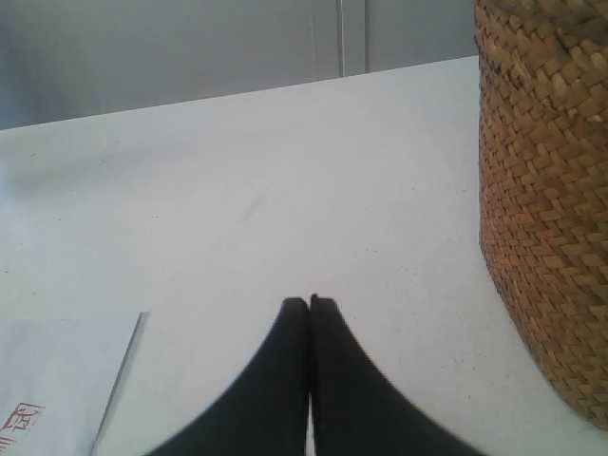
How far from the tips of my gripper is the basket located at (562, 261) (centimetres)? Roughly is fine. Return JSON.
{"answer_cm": 16}
